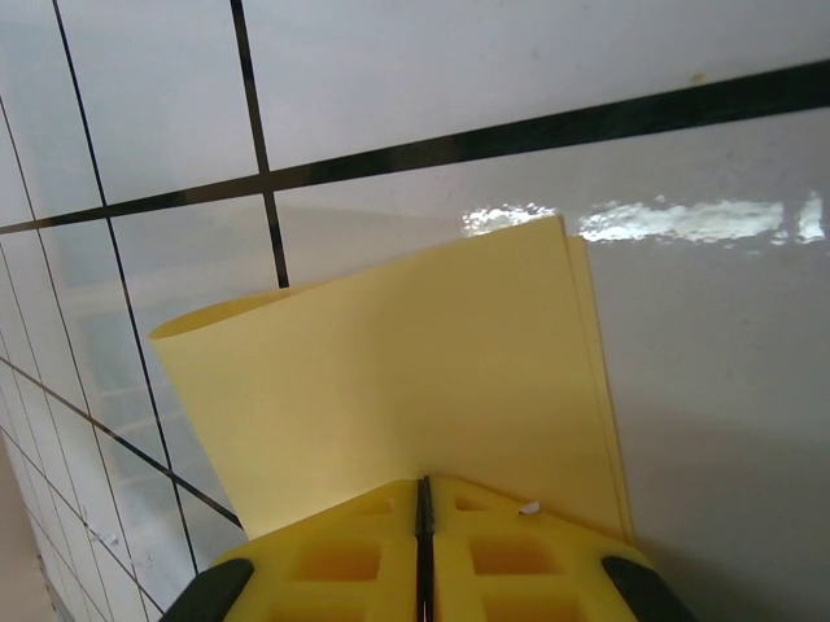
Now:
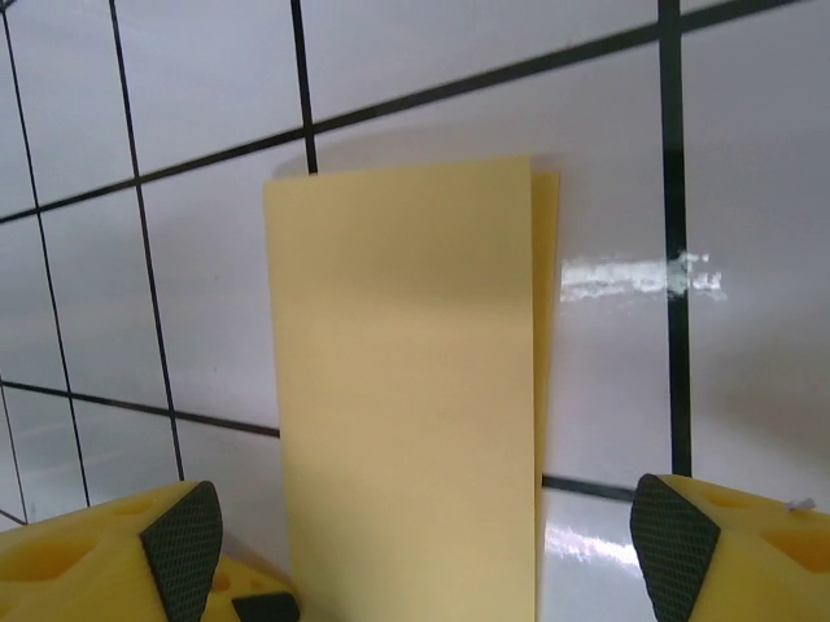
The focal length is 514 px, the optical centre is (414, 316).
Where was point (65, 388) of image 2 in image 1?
[87, 412]
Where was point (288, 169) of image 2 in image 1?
[248, 232]
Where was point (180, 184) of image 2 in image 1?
[144, 225]
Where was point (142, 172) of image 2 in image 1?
[108, 203]
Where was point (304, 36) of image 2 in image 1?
[247, 38]
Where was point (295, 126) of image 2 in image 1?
[250, 173]
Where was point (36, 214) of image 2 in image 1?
[36, 228]
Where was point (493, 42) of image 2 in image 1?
[535, 65]
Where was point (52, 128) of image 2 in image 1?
[29, 135]
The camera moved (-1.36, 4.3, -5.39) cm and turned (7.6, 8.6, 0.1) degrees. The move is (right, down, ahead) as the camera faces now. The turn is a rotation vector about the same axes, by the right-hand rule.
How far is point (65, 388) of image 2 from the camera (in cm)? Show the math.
Match in image 1: (87, 412)
Lens distortion: small
Corrected for the turn = (87, 412) rotated by (-7.6, -8.6, -0.1) degrees = (-49, 502)
Parallax in x = -49 − 65 = -114 px
Pixels from centre = -49 − 414 = -463 px
Depth = (focal length × move right − pixels from centre × move ahead) / parallax = (514 × (-1.36) − (-463) × (-5.39)) / (-114) = (-699.04 − 2495.57) / (-114) = -3194.61 / (-114) = 28.0 cm
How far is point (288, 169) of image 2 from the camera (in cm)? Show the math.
Match in image 1: (248, 232)
Lens distortion: small
Corrected for the turn = (248, 232) rotated by (-7.6, -8.6, -0.1) degrees = (160, 298)
Parallax in y = 298 − 169 = 129 px
Pixels from centre = 298 − 316 = -18 px
Depth = (focal length × move down − pixels from centre × move ahead) / parallax = (514 × 4.3 − (-18) × (-5.39)) / 129 = (2210.2 − 97.02) / 129 = 2113.18 / 129 = 16.4 cm
